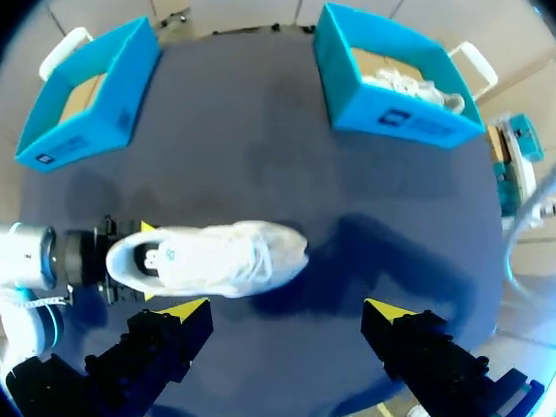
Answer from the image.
> How far away from the viewer does the sneaker at column 209, row 261 sit?
around 233 millimeters
> So how far away from us is pixel column 284, row 243 in this picture?
around 275 millimeters
> If I'm looking through this camera, how far away is pixel column 224, row 204?
around 339 millimeters
> Depth-wise, which is further back, pixel column 265, row 264 or pixel column 235, row 197?
pixel column 235, row 197
